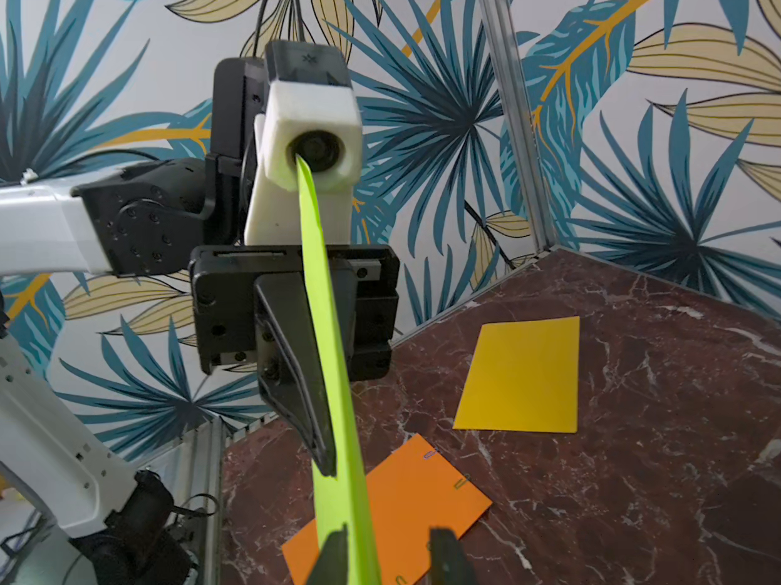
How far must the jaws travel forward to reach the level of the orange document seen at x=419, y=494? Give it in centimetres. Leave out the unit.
28.6
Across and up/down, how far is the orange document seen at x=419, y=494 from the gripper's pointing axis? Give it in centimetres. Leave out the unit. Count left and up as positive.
-3.5, -30.7
